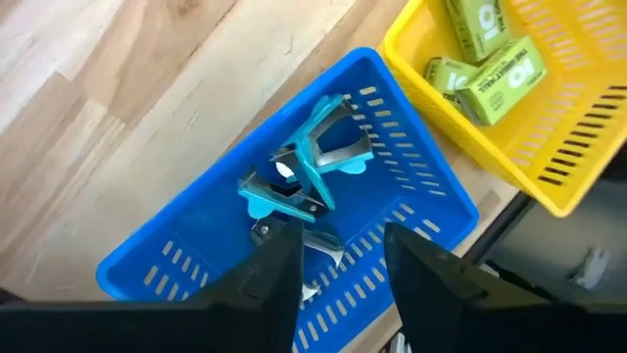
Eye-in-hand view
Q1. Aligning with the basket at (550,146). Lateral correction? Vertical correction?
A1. Go 0.151 m right and 0.003 m up.

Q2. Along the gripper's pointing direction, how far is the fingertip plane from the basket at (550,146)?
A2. Looks like 0.116 m.

